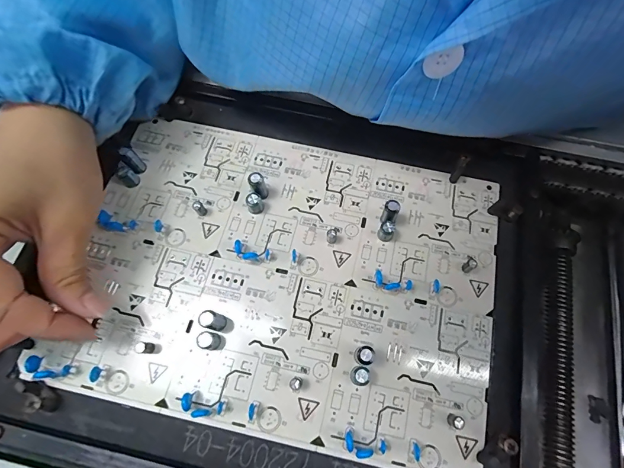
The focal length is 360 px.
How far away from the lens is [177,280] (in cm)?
23.6

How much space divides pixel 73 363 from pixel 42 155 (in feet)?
0.390

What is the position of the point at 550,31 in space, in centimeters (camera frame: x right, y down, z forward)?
(10.7, -9.1, 15.2)

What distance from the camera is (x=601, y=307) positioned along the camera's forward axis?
30.1cm

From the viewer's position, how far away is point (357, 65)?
18.0cm

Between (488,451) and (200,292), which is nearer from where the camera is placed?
(488,451)

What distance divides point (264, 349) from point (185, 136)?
0.551 feet

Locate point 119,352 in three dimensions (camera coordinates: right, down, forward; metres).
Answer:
(-0.112, 0.070, 0.222)

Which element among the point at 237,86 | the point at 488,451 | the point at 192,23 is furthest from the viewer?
the point at 237,86

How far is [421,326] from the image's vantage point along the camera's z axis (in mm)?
217

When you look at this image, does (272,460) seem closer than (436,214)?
Yes

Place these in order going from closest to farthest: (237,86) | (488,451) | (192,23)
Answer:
(488,451)
(192,23)
(237,86)

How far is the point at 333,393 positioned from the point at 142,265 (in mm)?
145

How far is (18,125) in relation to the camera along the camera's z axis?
194 mm

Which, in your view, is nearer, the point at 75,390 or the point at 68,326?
the point at 68,326

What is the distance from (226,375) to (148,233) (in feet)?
0.350

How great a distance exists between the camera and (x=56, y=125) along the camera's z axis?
198 mm

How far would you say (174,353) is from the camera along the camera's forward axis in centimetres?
22.0

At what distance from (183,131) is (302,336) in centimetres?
17.7

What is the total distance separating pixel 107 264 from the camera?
0.794 ft

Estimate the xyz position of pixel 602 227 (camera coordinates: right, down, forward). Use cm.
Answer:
(27.0, -0.6, 31.1)

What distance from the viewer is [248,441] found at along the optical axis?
202 millimetres

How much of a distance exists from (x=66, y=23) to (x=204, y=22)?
0.071 m
